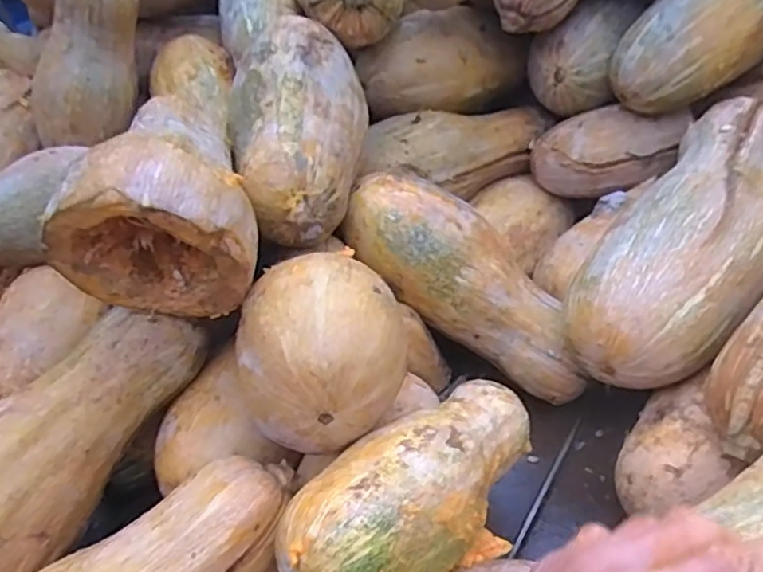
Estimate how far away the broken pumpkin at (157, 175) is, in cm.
51.8
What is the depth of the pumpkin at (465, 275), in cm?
64.6
